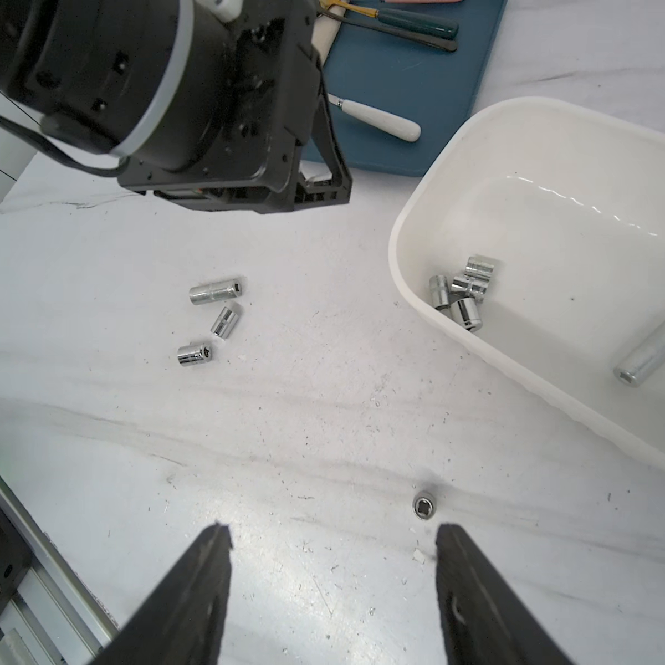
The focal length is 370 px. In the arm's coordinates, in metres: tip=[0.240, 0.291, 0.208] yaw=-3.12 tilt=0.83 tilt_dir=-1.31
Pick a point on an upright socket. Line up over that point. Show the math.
Upright socket: pixel (423, 506)
Going straight down, the gripper lands at: (402, 498)
Gap right in the image ≈ 0.016 m
Gap up in the image ≈ -0.003 m
Image right, in the arm's axes = (cos(yaw), sin(yaw)) = (cos(-3.12), sin(-3.12)) = (-1.000, -0.022)
Image up, in the arm's axes = (-sin(yaw), cos(yaw)) = (0.022, -1.000)
Move = gap right * image right + gap up * image up = 0.016 * (-1.000, -0.022) + (-0.003) * (0.022, -1.000) = (-0.016, 0.003) m
Target = tip + move = (0.240, 0.291) + (-0.016, 0.003) = (0.224, 0.294) m
Length of the move = sqrt((-0.016)^2 + 0.003^2) = 0.016 m
Already lined up (within 0.02 m)? 0.016 < 0.02, so yes
